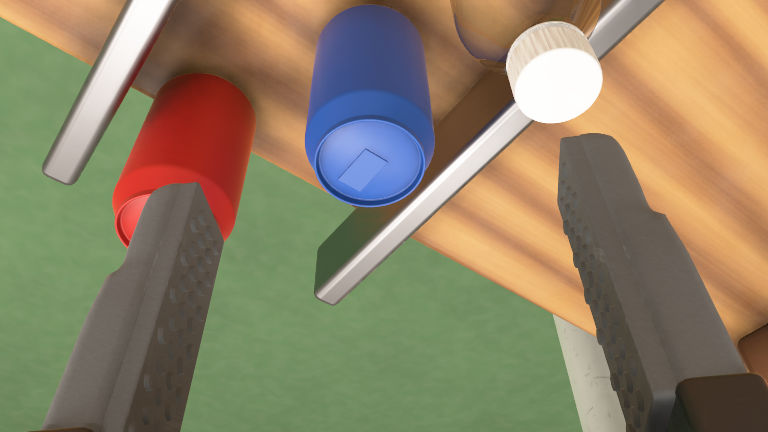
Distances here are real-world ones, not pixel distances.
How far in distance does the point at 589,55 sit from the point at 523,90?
0.078 feet

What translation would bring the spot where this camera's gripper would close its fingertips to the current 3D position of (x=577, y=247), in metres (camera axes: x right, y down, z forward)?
(0.034, 0.010, -0.017)

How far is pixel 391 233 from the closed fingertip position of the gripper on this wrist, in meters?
0.314

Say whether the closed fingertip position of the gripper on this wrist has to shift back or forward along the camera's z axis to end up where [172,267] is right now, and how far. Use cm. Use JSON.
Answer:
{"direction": "back", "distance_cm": 2.0}

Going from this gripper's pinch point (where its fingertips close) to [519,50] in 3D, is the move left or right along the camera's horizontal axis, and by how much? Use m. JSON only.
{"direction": "right", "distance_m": 0.047}

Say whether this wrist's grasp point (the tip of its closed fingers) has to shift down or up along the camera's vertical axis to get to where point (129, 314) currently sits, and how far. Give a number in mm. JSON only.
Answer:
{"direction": "down", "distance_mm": 20}

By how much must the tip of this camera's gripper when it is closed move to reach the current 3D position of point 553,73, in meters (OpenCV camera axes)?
(0.057, -0.043, 0.089)

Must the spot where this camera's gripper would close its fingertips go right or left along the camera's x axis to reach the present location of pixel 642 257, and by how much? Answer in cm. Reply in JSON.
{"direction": "right", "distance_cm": 3.8}

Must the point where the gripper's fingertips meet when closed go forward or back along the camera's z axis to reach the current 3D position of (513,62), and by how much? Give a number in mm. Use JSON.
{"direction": "forward", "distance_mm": 98}

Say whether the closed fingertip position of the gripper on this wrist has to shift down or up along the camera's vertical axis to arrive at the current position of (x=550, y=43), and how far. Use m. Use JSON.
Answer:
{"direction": "up", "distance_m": 0.052}

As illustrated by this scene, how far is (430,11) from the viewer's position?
15.55 inches

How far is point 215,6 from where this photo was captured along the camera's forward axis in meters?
0.391

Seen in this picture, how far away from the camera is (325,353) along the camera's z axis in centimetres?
193.8

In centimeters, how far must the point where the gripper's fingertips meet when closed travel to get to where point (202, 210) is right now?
3.5

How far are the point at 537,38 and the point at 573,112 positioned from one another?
29 mm

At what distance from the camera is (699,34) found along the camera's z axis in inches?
16.05

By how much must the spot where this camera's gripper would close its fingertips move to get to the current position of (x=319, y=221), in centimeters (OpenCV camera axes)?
(-15.4, 1.8, 144.7)

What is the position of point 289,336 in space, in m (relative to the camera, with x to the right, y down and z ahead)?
(-0.270, 0.344, 1.880)

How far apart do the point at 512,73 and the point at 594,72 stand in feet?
0.089

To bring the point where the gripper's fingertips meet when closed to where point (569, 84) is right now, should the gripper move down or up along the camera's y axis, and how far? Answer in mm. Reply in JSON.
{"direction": "up", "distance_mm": 40}
